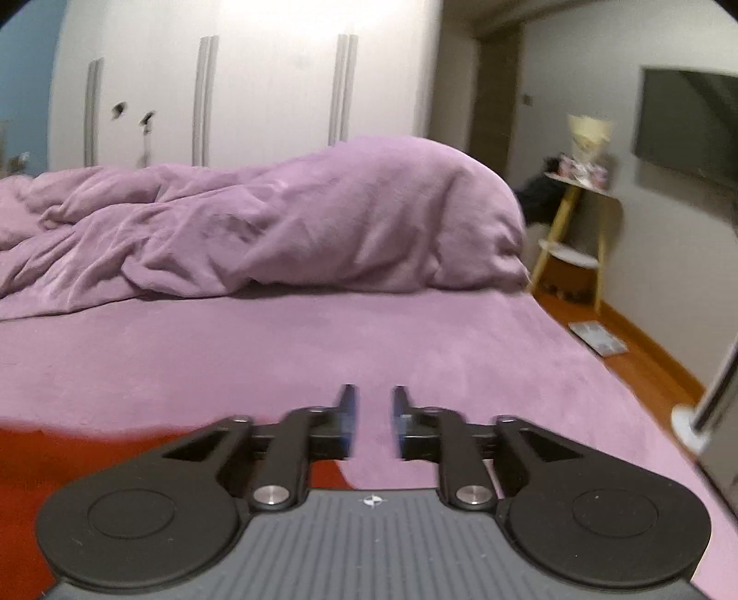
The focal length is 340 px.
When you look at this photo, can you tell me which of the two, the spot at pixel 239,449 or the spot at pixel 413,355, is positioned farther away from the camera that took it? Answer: the spot at pixel 413,355
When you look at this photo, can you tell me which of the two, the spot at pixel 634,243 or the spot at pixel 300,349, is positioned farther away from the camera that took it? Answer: the spot at pixel 634,243
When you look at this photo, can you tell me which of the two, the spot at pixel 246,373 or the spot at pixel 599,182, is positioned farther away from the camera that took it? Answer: the spot at pixel 599,182
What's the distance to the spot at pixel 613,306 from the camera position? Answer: approximately 160.6 cm
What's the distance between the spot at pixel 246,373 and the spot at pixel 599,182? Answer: approximately 181.7 cm
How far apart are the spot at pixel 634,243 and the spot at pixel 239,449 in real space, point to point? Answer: approximately 201.5 cm
